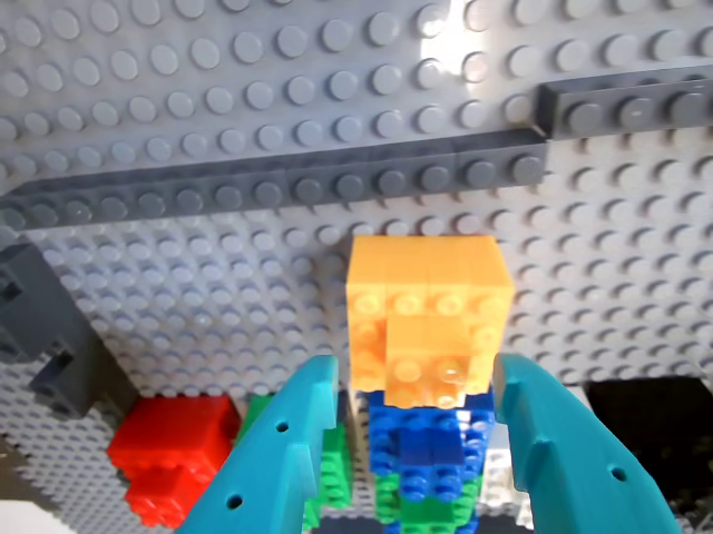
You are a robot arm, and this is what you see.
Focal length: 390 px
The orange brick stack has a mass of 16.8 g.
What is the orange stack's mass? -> The orange stack's mass is 16.8 g.
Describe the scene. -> A grey studded baseplate fills most of the view, with dark grey toy bricks attached in rows. Orange, blue, green, red and black bricks sit on it, mostly in the lower half. Two teal gripper fingers reach in from the bottom edge.
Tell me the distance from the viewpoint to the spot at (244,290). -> 97 mm.
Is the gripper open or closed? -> The gripper is open.
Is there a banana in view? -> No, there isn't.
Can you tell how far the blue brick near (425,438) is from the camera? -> 93 mm.
